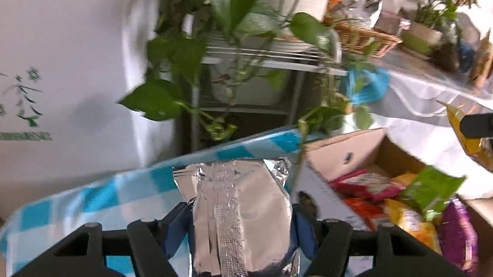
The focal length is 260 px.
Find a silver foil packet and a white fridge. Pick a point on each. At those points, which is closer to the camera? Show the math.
Silver foil packet: at (242, 207), depth ≈ 12.4 cm
White fridge: at (56, 42), depth ≈ 23.8 cm
Compare the depths: 12.4 < 23.8
Closer: silver foil packet
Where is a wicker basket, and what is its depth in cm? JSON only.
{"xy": [356, 39], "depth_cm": 42.6}
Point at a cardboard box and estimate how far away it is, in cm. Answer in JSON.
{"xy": [332, 157], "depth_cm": 31.8}
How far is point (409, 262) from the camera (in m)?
0.060
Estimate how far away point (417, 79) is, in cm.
43.3
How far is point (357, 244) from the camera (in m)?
0.087
